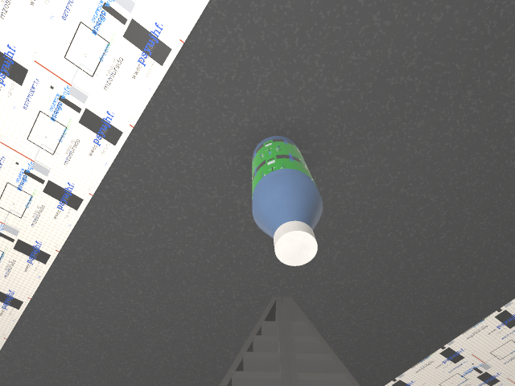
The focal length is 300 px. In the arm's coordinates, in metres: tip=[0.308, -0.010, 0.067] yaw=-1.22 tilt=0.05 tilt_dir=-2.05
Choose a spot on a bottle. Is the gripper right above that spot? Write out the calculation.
Bottle: pixel (286, 199)
Going straight down, the gripper lands at: (270, 205)
Gap right in the picture ≈ 0.012 m
Gap up in the picture ≈ 0.005 m
Picture right, in the arm's axes = (cos(yaw), sin(yaw)) = (cos(-1.22), sin(-1.22)) = (0.344, -0.939)
Picture up, in the arm's axes = (-sin(yaw), cos(yaw)) = (0.939, 0.344)
Move = gap right · picture right + gap up · picture up = 0.012 · (0.344, -0.939) + 0.005 · (0.939, 0.344) = (0.009, -0.010) m
Goal = tip + move = (0.308, -0.010) + (0.009, -0.010) = (0.317, -0.020) m
Length of the move = √(0.009² + (-0.010)²) = 0.013 m
Lined up (within 0.02 m)? 0.013 < 0.02, so yes
